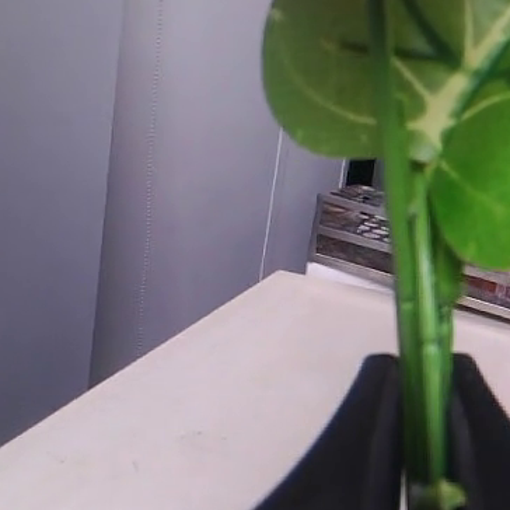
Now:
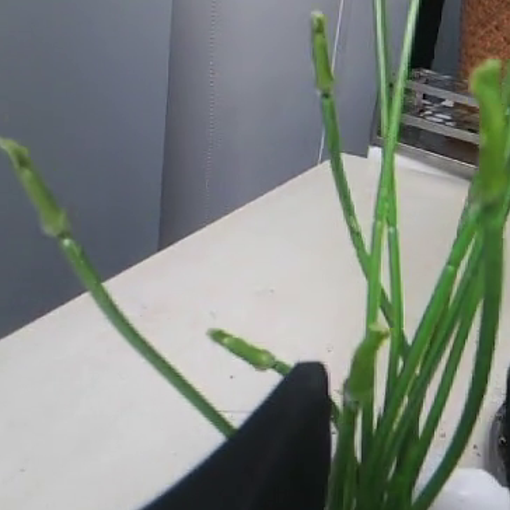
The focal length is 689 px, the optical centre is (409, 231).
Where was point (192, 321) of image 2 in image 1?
[113, 473]
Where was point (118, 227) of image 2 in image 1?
[47, 353]
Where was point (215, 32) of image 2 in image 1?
[155, 151]
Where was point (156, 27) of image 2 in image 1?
[93, 150]
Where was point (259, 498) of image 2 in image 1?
on the gripper
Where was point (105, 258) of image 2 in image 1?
[32, 386]
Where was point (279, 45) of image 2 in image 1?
[221, 159]
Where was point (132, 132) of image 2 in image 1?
[65, 254]
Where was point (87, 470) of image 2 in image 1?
out of view
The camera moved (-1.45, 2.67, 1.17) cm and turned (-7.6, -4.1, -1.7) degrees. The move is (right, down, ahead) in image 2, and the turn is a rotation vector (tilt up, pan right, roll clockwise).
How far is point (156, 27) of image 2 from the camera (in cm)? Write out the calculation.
Same point in image 1: (93, 150)
Lens distortion: small
With the camera's turn undone = (93, 150) rotated by (7.6, 4.1, 1.7) degrees = (148, 50)
Disparity in y = 50 − 27 = 23 px
Pixels from centre = 50 − 231 = -181 px
Depth = (focal length × move down − pixels from centre × move ahead) / disparity = (689 × 2.67 − (-181) × 1.17) / 23 = (1839.63 − (-211.77)) / 23 = 2051.4 / 23 = 89.2 cm
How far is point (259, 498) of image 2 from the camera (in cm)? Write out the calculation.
Same point in image 1: it moves with the camera, so can't triangulate
Depth ≈ 7.6 cm
